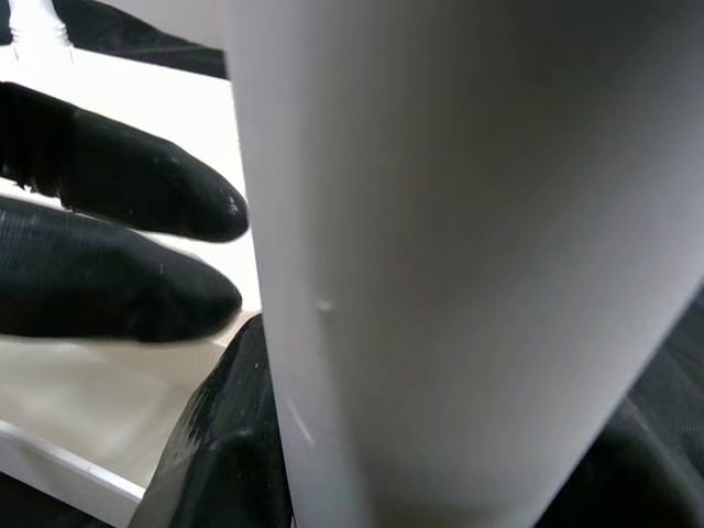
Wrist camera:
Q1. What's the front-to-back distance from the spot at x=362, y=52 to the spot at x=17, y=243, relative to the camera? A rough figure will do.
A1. 31 mm

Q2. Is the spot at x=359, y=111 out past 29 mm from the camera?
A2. yep

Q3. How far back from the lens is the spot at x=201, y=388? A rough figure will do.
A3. 63 mm

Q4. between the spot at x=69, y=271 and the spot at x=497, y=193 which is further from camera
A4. the spot at x=69, y=271

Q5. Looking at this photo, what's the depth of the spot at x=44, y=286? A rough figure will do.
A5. 76 mm

